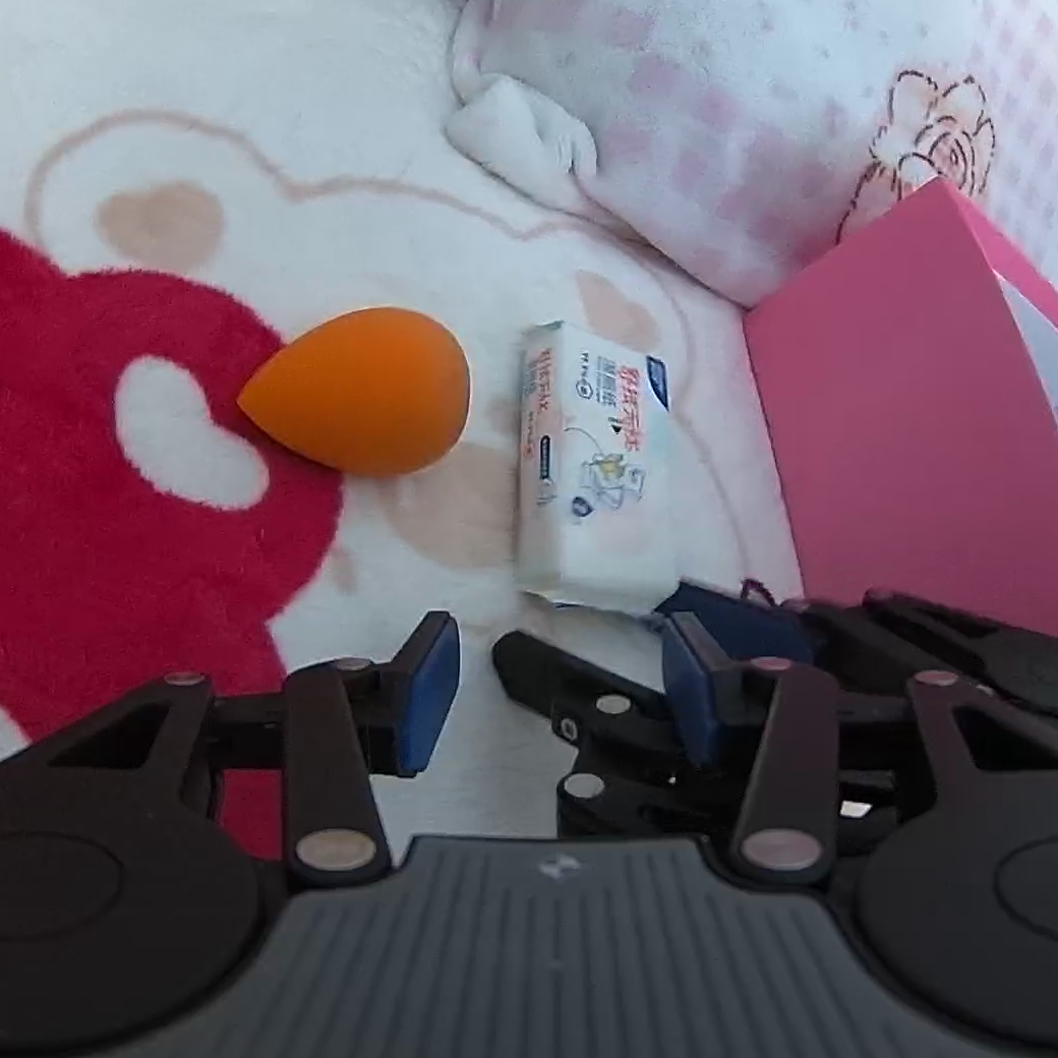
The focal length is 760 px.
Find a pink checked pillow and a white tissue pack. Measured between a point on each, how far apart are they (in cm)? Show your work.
Pink checked pillow: at (854, 30), depth ≈ 26.4 cm
White tissue pack: at (594, 457), depth ≈ 20.9 cm
Gap in the image plane ≈ 21.0 cm
Depth gap = 26.4 − 20.9 = 5.5 cm
Total distance = √(gap in the image plane² + depth gap²) = √(21.0² + 5.5²) = 21.7 cm
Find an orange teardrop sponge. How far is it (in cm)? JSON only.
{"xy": [360, 391], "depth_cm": 16.4}
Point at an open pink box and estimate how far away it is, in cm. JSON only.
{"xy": [935, 457], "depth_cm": 23.0}
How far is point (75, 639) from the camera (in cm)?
12.4
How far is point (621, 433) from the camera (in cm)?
21.8
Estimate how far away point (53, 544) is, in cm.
12.9
